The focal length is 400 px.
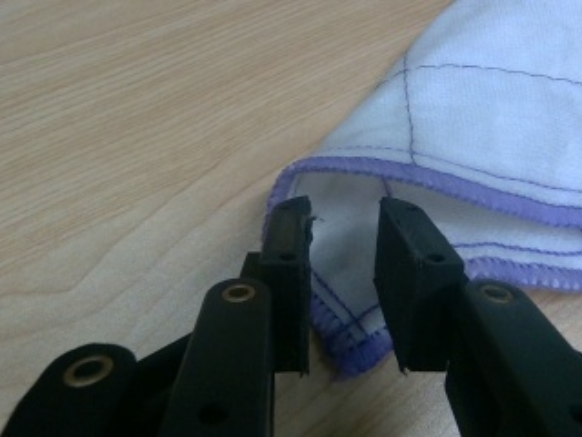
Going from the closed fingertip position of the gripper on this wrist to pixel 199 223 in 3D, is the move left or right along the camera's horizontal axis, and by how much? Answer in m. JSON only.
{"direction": "left", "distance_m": 0.043}

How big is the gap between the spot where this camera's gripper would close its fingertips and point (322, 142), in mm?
37

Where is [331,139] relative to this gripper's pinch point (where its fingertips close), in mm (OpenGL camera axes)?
(-2, 26, -9)

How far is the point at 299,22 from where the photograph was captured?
0.161 meters

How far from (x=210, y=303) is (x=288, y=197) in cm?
4.5

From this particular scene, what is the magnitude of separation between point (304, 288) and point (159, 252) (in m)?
0.063

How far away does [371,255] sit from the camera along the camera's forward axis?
101mm

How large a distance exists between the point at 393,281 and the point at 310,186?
37 millimetres

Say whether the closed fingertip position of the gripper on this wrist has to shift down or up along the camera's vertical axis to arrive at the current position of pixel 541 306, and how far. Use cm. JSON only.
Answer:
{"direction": "down", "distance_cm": 2.2}

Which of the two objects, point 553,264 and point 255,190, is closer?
point 553,264

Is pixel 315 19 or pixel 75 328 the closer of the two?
pixel 75 328

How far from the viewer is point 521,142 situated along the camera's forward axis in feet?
0.310

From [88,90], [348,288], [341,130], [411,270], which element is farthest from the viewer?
[88,90]

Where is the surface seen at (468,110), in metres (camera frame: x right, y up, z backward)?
(0.045, 0.027, -0.098)

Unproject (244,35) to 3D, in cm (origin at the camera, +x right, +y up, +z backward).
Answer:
(-1.8, 7.3, -15.9)

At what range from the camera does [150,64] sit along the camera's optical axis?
155 millimetres

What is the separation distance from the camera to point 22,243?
126 millimetres

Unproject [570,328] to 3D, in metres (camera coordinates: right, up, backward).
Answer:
(0.078, -0.031, -0.106)

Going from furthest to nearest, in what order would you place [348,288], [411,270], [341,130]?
1. [341,130]
2. [348,288]
3. [411,270]

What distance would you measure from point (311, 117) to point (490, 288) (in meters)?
0.091

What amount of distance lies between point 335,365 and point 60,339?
0.077 metres

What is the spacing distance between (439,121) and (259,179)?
0.196 feet

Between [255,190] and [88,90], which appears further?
[88,90]

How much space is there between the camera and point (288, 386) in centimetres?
10.5

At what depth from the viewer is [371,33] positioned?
0.514 ft

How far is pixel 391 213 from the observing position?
87 millimetres

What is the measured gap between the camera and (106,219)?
0.421ft
